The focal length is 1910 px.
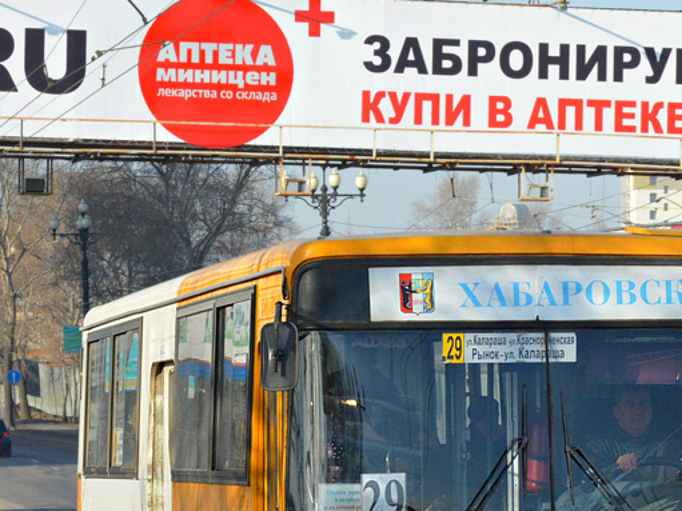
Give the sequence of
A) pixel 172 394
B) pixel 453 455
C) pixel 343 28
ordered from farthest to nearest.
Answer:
pixel 343 28 → pixel 172 394 → pixel 453 455

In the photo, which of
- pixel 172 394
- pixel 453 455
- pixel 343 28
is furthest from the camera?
pixel 343 28

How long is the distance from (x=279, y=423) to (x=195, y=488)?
1.72m

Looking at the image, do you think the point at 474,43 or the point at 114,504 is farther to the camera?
the point at 474,43

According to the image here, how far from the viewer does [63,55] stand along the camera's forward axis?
1382 inches

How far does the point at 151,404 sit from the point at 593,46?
26203 mm

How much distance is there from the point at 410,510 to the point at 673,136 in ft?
95.7

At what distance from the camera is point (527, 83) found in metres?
36.2

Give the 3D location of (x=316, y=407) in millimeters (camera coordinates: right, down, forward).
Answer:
(-107, 673, 8453)

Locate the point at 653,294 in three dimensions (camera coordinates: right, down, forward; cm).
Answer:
(144, 18, 871)

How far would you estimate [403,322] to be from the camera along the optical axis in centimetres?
856

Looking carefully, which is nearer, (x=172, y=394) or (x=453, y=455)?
(x=453, y=455)

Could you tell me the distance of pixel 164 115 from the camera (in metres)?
34.9

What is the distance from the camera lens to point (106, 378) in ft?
43.1

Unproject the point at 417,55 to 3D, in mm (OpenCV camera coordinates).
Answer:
(1428, -3738, 35853)

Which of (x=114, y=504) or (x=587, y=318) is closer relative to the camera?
(x=587, y=318)

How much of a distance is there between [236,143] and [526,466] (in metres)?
27.1

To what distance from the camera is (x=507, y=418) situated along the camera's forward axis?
332 inches

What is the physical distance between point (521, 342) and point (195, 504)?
2.41m

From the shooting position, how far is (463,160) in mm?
35717

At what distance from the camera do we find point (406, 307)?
28.2 feet

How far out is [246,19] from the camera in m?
35.7

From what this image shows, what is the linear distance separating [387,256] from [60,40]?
27242 millimetres
